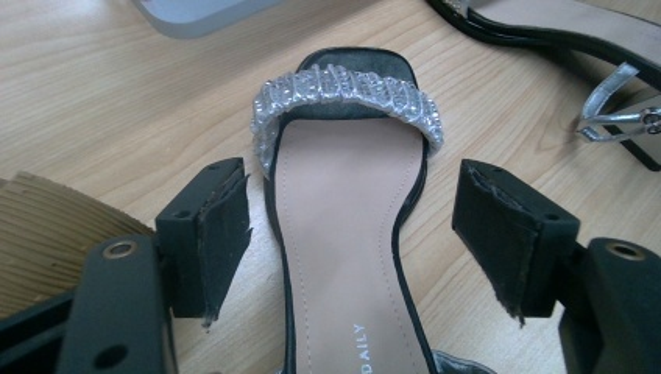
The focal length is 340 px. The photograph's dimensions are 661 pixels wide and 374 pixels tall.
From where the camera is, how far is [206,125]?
189mm

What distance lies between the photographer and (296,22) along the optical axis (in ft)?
0.759

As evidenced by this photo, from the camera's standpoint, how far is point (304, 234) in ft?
0.480

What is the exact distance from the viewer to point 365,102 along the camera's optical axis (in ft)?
0.498

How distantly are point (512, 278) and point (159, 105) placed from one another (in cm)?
19.0

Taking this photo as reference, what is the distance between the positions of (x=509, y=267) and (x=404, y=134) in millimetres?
115

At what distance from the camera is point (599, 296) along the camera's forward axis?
5.9 centimetres

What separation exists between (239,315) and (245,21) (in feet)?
0.608

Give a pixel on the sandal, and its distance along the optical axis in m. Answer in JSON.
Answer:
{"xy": [348, 226], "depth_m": 0.151}

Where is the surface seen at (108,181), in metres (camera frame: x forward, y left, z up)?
(0.168, 0.110, 0.002)

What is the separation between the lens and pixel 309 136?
17.7cm

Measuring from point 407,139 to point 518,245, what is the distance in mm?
114

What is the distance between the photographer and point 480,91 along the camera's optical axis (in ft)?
0.751

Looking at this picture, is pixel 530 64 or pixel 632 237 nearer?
pixel 632 237

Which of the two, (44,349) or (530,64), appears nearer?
(44,349)

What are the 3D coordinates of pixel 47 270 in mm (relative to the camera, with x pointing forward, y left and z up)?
(80, 68, -20)

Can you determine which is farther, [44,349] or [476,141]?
[476,141]

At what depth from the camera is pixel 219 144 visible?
0.607 ft
